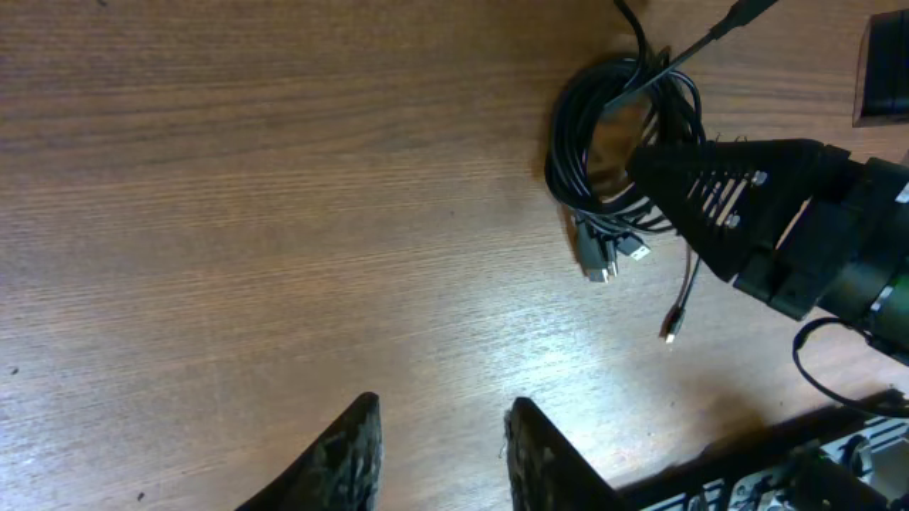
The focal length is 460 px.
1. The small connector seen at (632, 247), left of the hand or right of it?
Right
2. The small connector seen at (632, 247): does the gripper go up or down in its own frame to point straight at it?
Down
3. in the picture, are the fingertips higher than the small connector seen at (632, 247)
No
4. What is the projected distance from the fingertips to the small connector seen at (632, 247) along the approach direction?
Roughly 20.1 centimetres
